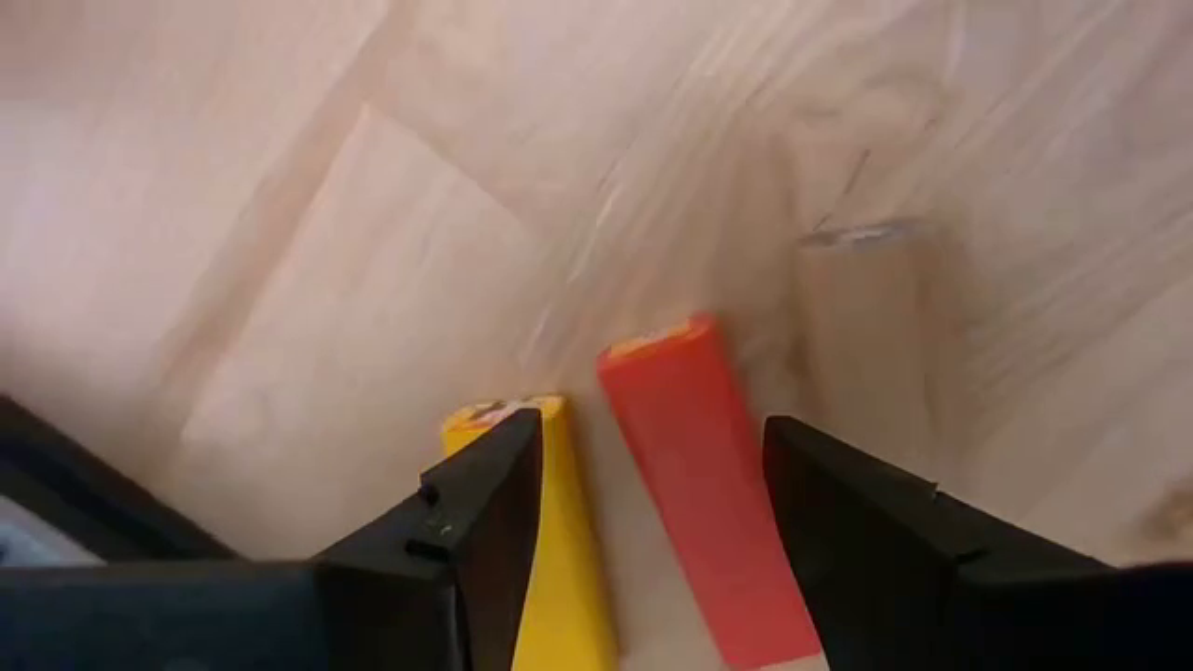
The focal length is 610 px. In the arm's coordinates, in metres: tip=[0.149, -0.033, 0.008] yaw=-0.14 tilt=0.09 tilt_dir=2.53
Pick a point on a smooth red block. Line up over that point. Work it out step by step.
Smooth red block: pixel (707, 489)
Spot straight below the gripper: (657, 442)
Error right in the picture ~ 0.009 m
Error up in the picture ~ -0.010 m
Picture right, in the arm's axes = (cos(yaw), sin(yaw)) = (cos(-0.14), sin(-0.14)) = (0.990, -0.140)
Picture up, in the arm's axes = (-sin(yaw), cos(yaw)) = (0.140, 0.990)
Move = error right * picture right + error up * picture up = 0.009 * (0.990, -0.140) + (-0.010) * (0.140, 0.990) = (0.008, -0.011) m
New position = tip + move = (0.149, -0.033) + (0.008, -0.011) = (0.157, -0.044) m
Length of the move = sqrt(0.008**2 + (-0.011)**2) = 0.014 m
Lined up to begin with (within 0.02 m)? 0.014 < 0.02, so yes
